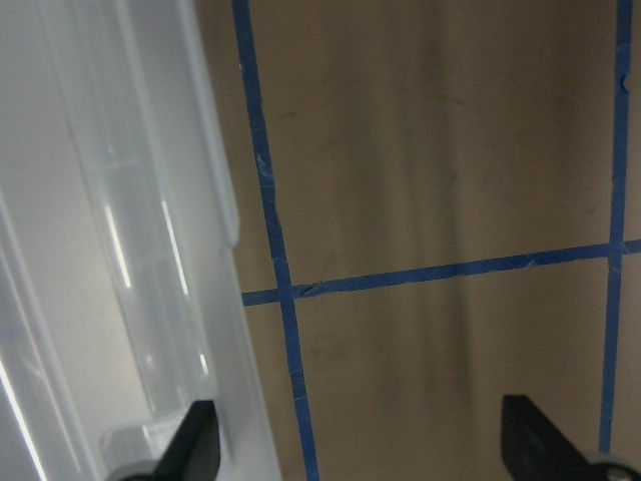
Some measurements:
Query: Can you tell me whether point (382, 425) or point (474, 122) is closer to the camera?
Result: Point (474, 122)
